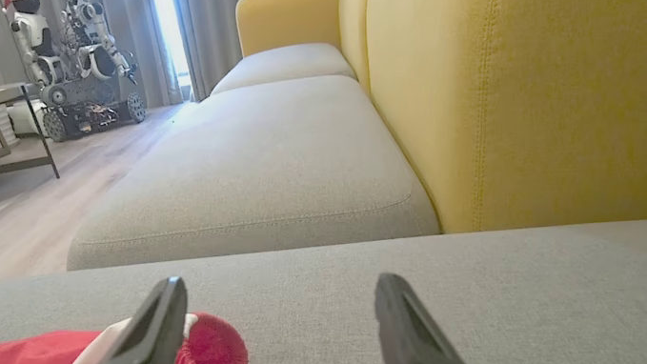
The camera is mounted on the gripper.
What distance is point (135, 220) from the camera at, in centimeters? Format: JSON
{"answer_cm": 68.0}
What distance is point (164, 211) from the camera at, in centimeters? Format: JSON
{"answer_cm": 68.9}
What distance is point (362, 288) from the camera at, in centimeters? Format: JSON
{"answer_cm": 38.0}
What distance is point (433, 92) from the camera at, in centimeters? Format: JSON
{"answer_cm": 70.2}
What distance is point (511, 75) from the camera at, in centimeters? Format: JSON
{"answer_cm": 55.0}
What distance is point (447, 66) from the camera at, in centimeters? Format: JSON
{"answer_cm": 62.2}
